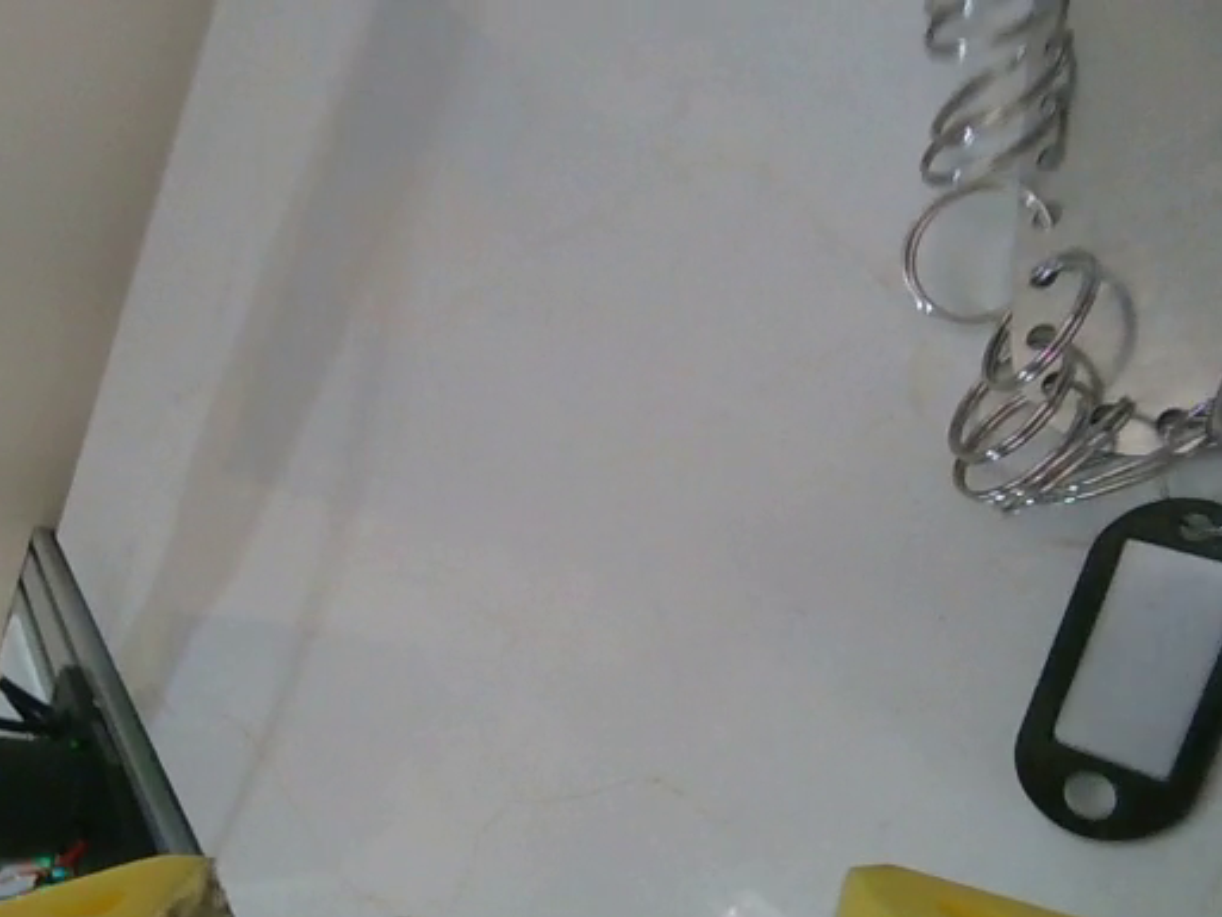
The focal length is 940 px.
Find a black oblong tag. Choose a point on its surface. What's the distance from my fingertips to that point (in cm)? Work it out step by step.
Where the fingertips would meet: pixel (530, 906), depth ~ 9.4 cm
Black oblong tag: pixel (1149, 677), depth ~ 13.0 cm
Ahead = object depth - fingertip depth = 13.0 - 9.4 = 3.6 cm
Right of the fingertips ~ 8.7 cm
Down from the fingertips ~ -1.9 cm
Distance = sqrt(ahead**2 + right**2 + down**2) = sqrt(3.6**2 + 8.7**2 + (-1.9)**2) = 9.6 cm
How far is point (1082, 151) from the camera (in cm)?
15.1
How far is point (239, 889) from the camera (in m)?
0.34
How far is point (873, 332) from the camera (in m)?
0.17
